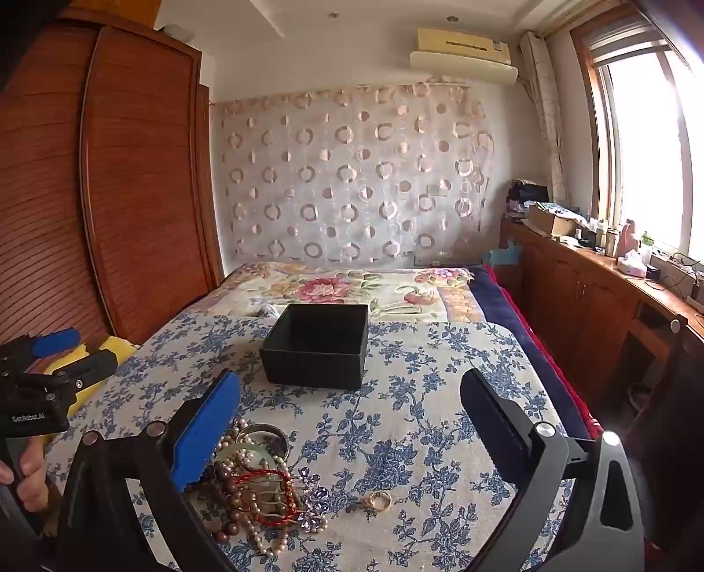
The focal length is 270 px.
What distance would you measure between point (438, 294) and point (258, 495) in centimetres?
117.5

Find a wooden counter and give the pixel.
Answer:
(616, 281)

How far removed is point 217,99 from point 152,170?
1.54 m

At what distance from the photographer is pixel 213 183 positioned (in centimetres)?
206.6

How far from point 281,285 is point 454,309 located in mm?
861

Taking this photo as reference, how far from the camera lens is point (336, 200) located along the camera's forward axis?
2071 mm

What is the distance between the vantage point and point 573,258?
3.562ft

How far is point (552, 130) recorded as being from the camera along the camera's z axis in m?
1.29

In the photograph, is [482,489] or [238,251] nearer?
[482,489]

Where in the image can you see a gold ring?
[380, 500]

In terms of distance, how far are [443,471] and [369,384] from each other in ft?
0.50

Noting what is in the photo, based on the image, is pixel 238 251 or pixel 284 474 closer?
pixel 284 474

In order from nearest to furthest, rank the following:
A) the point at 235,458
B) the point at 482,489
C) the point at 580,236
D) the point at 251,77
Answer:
the point at 482,489, the point at 235,458, the point at 580,236, the point at 251,77

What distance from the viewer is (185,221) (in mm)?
1150

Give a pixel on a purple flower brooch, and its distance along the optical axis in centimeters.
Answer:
(315,497), 18.3 centimeters

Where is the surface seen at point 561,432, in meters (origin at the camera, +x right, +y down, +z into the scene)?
(0.244, 0.157, 0.212)

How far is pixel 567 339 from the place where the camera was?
1128 mm

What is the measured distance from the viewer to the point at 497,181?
1.84m

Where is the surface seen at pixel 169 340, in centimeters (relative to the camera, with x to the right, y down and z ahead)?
(-35.0, 8.5, 43.5)

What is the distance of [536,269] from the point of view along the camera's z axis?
148.2 centimetres

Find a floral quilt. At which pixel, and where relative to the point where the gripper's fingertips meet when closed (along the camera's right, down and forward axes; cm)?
(352, 286), offset (0.7, -8.7, 121.1)
